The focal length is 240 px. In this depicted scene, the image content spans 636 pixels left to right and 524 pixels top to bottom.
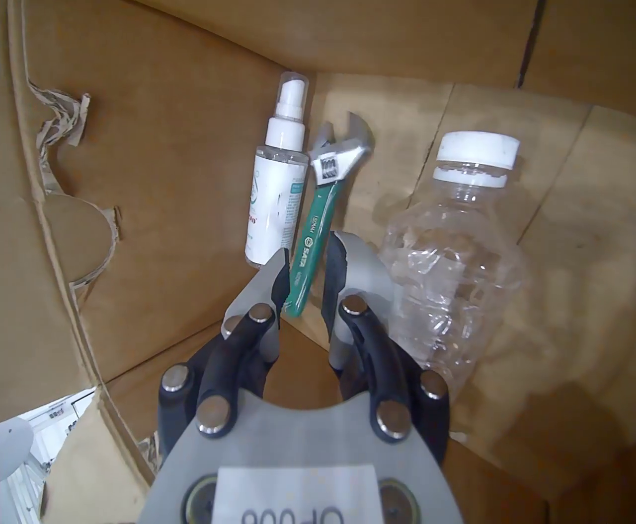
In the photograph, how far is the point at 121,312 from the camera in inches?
6.03

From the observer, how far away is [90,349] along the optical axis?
0.15 metres

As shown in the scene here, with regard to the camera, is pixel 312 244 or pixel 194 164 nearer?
pixel 194 164

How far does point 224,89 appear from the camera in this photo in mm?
143

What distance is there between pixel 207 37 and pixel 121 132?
7.0cm

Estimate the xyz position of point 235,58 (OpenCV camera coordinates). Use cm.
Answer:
(-4.3, -11.9, 13.9)

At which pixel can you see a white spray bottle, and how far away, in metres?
[277, 197], 0.174 metres

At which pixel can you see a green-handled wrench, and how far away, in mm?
[321,213], 173 mm

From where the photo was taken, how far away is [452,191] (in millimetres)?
102

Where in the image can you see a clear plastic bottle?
[447, 258]

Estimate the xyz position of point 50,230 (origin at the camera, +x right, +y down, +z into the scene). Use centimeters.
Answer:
(-12.3, -1.2, 10.9)

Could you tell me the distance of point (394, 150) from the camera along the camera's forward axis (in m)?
0.15

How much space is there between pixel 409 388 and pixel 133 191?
15.8 centimetres

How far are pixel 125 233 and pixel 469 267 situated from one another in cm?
17.9

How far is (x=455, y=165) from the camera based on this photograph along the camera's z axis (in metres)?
0.10

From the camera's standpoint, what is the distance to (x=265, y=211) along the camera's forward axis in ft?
0.59

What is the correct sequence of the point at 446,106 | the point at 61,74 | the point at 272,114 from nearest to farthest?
the point at 61,74 < the point at 446,106 < the point at 272,114

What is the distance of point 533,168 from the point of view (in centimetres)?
10.8

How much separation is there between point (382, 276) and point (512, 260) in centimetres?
6.4
